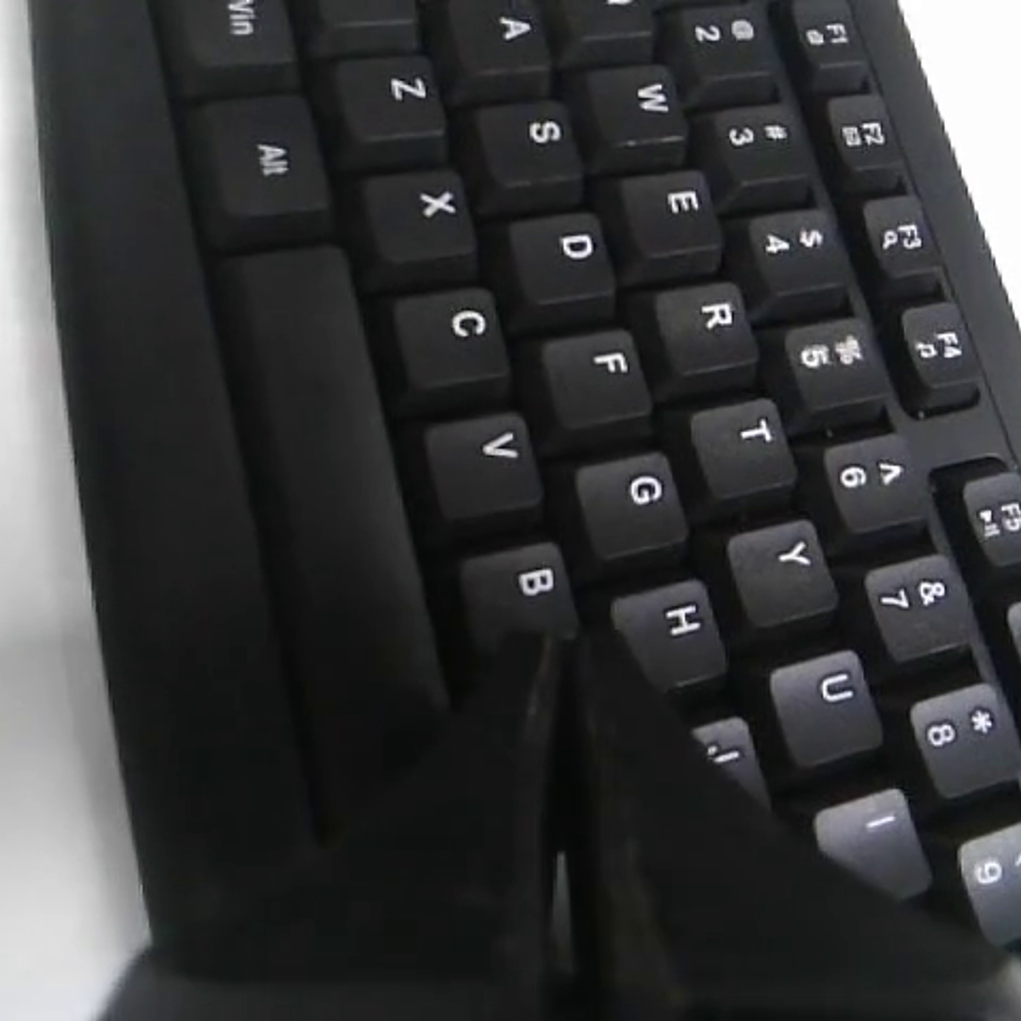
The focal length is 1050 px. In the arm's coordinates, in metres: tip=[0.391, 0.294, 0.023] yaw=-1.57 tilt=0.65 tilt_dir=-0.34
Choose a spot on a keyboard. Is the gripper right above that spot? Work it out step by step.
Keyboard: at (483, 320)
Where the gripper would land: (530, 758)
Error right in the image ≈ -0.007 m
Error up in the image ≈ 0.060 m
Image right, in the arm's axes = (cos(yaw), sin(yaw)) = (cos(-1.57), sin(-1.57)) = (0.001, -1.000)
Image up, in the arm's axes = (-sin(yaw), cos(yaw)) = (1.000, 0.001)
Move = error right * image right + error up * image up = -0.007 * (0.001, -1.000) + 0.060 * (1.000, 0.001) = (0.060, 0.007) m
New position = tip + move = (0.391, 0.294) + (0.060, 0.007) = (0.451, 0.301) m
Length of the move = sqrt(0.060^2 + 0.007^2) = 0.060 m
Lined up (within 0.02 m)? 0.060 >= 0.02, so no
